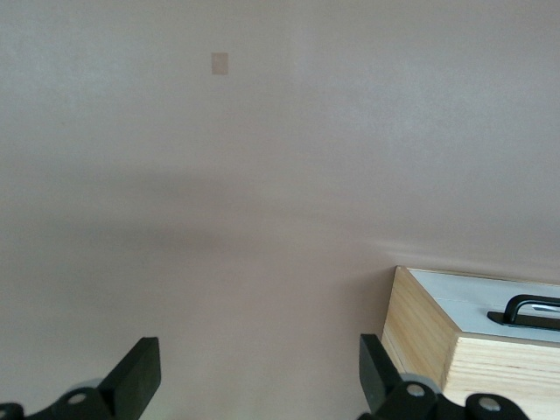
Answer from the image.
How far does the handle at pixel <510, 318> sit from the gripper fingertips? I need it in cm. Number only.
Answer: 36.3
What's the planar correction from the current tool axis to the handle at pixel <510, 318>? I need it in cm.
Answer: right 27.6, then down 8.0
